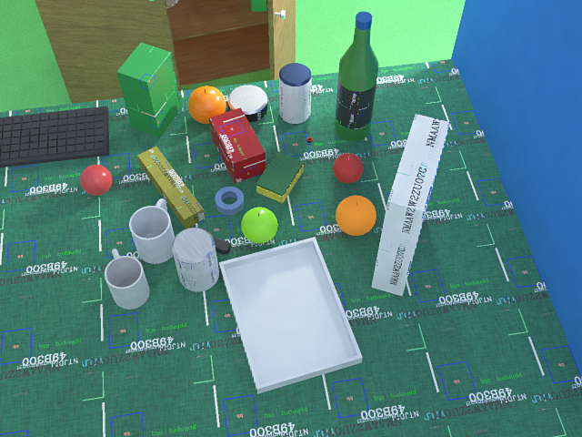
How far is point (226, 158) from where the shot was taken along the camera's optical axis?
4.794ft

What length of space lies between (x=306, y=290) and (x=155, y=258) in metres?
0.28

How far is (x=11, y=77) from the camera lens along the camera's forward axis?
270.1 cm

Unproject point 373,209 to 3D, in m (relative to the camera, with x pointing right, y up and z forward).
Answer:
(0.154, 0.016, 1.372)

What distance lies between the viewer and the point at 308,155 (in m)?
1.52

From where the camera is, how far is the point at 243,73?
8.885ft

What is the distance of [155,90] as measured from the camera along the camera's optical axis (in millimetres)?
1450

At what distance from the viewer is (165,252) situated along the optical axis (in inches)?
53.35

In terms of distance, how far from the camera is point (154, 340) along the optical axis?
1288 mm

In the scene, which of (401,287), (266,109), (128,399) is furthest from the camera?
(266,109)

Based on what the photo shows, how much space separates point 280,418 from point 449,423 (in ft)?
0.91

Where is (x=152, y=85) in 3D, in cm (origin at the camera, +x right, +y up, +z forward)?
(-27.1, 26.0, 143.1)

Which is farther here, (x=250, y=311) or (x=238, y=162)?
(x=238, y=162)

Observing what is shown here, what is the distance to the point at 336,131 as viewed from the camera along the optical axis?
1.55 meters

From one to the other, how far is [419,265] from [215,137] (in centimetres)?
48.3

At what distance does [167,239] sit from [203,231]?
3.52 inches

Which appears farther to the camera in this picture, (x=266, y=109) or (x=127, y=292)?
(x=266, y=109)
